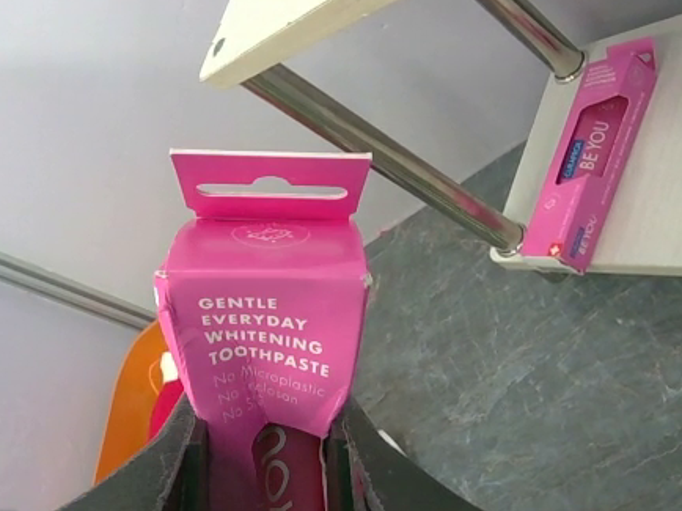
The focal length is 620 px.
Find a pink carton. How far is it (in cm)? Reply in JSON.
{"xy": [618, 84], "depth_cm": 43.0}
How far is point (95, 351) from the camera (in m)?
0.94
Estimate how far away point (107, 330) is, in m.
0.96
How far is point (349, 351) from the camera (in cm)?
11.4
